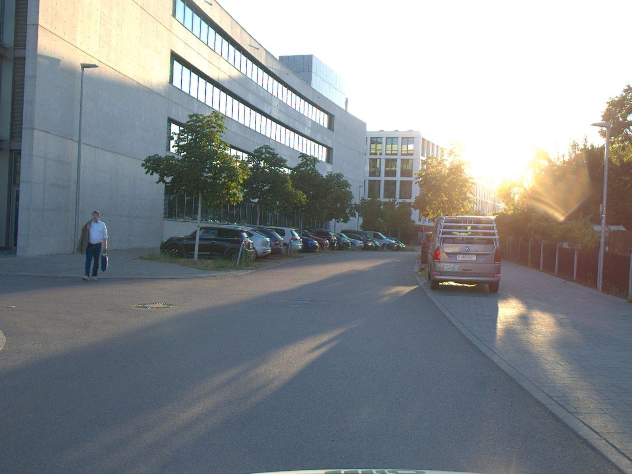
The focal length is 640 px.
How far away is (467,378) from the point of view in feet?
22.7

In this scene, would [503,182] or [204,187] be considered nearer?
[204,187]

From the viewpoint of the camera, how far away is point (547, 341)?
921 cm

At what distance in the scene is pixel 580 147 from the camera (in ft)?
110

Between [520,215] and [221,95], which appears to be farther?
[221,95]

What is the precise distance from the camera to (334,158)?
234 feet

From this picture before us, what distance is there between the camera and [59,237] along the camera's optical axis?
24648mm

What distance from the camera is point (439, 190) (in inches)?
887

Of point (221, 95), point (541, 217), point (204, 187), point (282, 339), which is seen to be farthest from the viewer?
point (221, 95)

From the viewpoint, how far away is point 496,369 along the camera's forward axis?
7361mm

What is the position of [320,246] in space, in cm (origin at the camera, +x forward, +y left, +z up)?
(4200, -30, -61)

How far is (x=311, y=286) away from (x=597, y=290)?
27.3ft

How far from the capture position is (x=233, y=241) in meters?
26.0

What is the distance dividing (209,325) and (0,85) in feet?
65.2

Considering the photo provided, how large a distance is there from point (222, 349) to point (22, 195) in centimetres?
1739

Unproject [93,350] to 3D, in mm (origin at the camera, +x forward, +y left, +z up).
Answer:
(8187, 2804, -1369)

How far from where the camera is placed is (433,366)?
24.7 ft

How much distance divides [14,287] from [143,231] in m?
17.0

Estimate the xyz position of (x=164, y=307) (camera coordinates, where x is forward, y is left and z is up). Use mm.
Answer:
(12586, 2964, -1316)

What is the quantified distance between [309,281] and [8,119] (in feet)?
47.1

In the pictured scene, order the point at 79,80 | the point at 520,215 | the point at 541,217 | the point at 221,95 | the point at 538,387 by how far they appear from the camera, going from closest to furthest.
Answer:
1. the point at 538,387
2. the point at 79,80
3. the point at 541,217
4. the point at 520,215
5. the point at 221,95

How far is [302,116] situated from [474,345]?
176 feet
